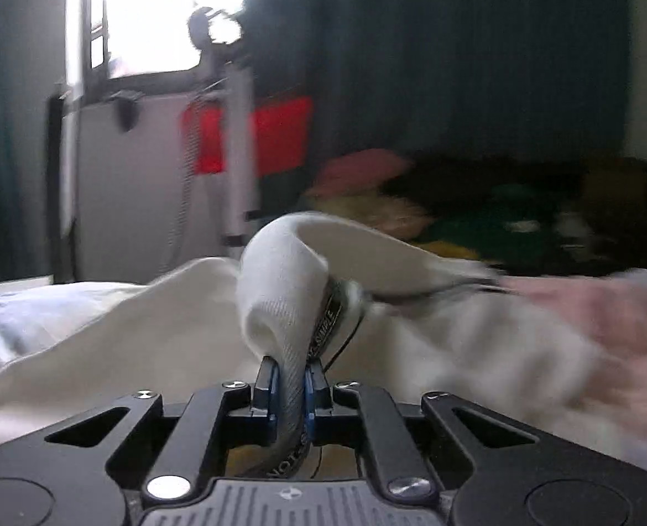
What's the difference between how far point <113, 165> is and how far point <278, 8> is from the camera?
Answer: Relative to the camera, point <113, 165> is deeper than point <278, 8> by 0.17 metres.
Checking: how far is point <143, 242> from my camera right now?
Answer: In this image, the depth of point <143, 242> is roughly 1.44 metres.
Could you estimate how far point <539, 34> is from the camera?
Answer: Judging by eye, point <539, 34> is 1.30 metres from the camera.
